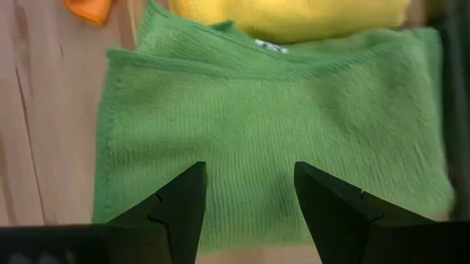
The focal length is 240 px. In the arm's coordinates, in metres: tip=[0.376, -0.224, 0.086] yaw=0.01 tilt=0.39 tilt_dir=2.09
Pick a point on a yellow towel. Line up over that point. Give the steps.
Yellow towel: at (294, 17)
Spot straight below the gripper: (262, 163)
Error right in the picture ≈ 0.019 m
Error up in the picture ≈ 0.091 m
Picture right, in the arm's axes = (cos(yaw), sin(yaw)) = (cos(0.01), sin(0.01)) = (1.000, 0.010)
Picture up, in the arm's axes = (-sin(yaw), cos(yaw)) = (-0.010, 1.000)
Move = error right · picture right + error up · picture up = 0.019 · (1.000, 0.010) + 0.091 · (-0.010, 1.000) = (0.018, 0.091) m
Goal = tip + move = (0.376, -0.224) + (0.018, 0.091) = (0.394, -0.133) m
Length of the move = √(0.018² + 0.091²) = 0.093 m
Lined up already (within 0.02 m)? 0.093 ≥ 0.02, so no
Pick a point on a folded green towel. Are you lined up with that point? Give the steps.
Folded green towel: at (272, 132)
Spot straight below the gripper: (262, 163)
Error right in the picture ≈ 0.005 m
Error up in the picture ≈ 0.017 m
Picture right, in the arm's axes = (cos(yaw), sin(yaw)) = (cos(0.01), sin(0.01)) = (1.000, 0.010)
Picture up, in the arm's axes = (-sin(yaw), cos(yaw)) = (-0.010, 1.000)
Move = error right · picture right + error up · picture up = 0.005 · (1.000, 0.010) + 0.017 · (-0.010, 1.000) = (0.005, 0.017) m
Goal = tip + move = (0.376, -0.224) + (0.005, 0.017) = (0.381, -0.207) m
Length of the move = √(0.005² + 0.017²) = 0.018 m
Lined up (within 0.02 m)? 0.018 < 0.02, so yes
